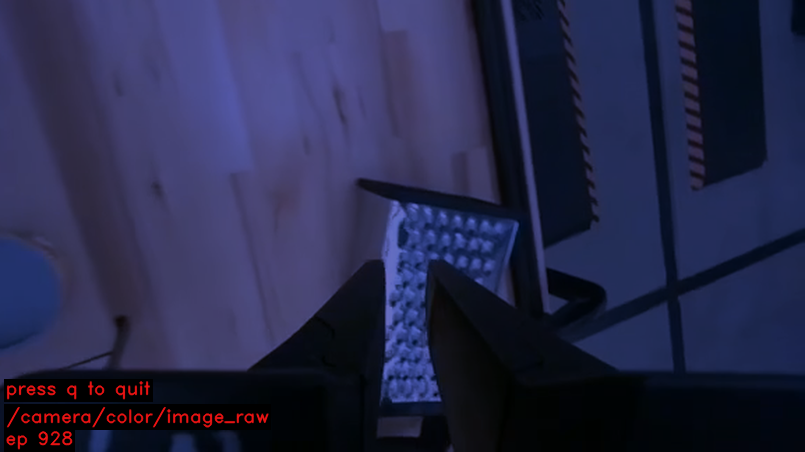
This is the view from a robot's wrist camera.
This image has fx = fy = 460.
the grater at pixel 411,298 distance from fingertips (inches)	10
